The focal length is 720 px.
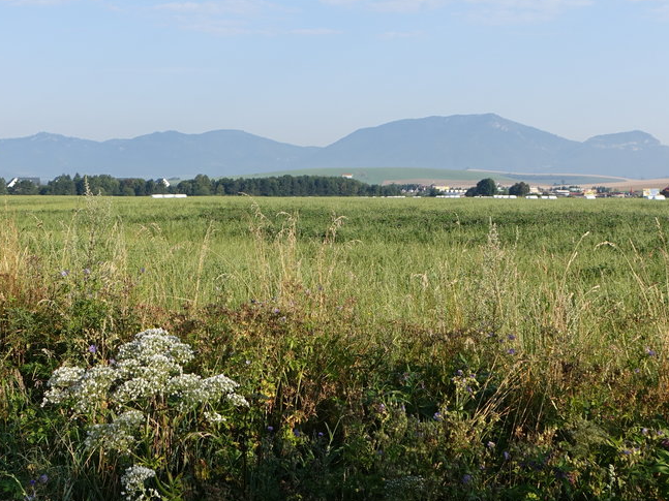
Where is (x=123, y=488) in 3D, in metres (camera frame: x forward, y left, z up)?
(3.82, 1.13, -1.27)

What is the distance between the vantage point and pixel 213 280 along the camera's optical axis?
8057 millimetres

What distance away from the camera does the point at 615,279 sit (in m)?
10.2

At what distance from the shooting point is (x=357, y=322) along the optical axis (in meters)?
5.56

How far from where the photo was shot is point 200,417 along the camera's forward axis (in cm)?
425

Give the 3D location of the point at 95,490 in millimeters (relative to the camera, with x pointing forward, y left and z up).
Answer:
(3756, 1263, -1262)

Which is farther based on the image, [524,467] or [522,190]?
[522,190]

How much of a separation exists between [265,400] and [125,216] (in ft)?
64.7

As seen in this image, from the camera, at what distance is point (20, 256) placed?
22.5ft

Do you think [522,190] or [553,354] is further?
[522,190]

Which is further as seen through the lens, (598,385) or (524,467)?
(598,385)

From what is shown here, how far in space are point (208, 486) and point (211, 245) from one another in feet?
33.0

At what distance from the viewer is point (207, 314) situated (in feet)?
17.6

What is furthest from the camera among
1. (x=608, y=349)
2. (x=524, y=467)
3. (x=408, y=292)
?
(x=408, y=292)

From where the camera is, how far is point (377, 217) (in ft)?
76.3

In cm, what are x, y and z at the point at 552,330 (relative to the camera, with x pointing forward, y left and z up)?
(518, -146, -53)

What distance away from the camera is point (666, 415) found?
13.9 ft

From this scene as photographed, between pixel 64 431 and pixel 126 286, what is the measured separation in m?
2.05

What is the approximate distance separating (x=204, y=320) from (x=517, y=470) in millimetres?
2450

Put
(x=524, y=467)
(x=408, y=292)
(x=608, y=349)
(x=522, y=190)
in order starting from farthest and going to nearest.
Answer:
1. (x=522, y=190)
2. (x=408, y=292)
3. (x=608, y=349)
4. (x=524, y=467)

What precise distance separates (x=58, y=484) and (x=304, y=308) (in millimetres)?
2317

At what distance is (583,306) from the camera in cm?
591

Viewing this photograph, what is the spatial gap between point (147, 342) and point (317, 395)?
3.63ft
